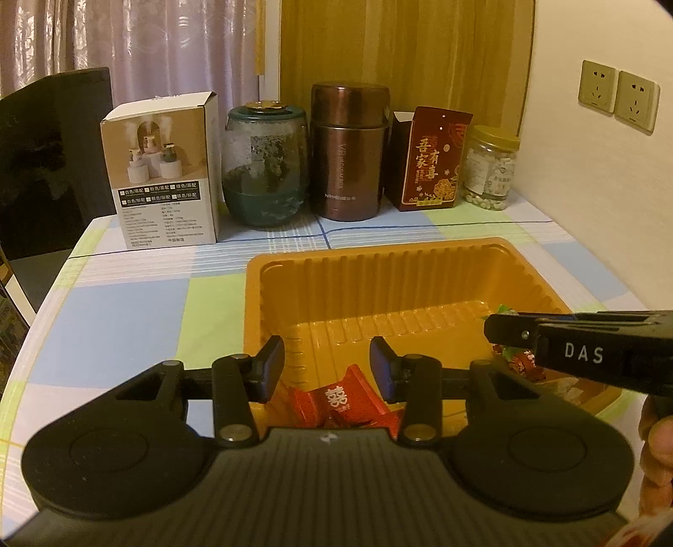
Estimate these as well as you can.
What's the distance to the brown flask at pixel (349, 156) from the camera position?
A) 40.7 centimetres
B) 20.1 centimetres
A

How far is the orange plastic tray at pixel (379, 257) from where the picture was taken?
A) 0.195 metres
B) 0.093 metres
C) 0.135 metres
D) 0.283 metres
D

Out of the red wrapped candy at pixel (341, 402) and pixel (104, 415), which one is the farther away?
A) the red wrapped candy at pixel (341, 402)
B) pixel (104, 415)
A

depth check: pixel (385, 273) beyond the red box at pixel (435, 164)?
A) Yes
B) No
B

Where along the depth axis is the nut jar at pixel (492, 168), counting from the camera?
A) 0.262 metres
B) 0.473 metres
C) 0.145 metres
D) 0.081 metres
B

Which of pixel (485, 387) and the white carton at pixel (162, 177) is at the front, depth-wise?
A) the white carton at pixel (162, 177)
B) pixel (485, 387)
B

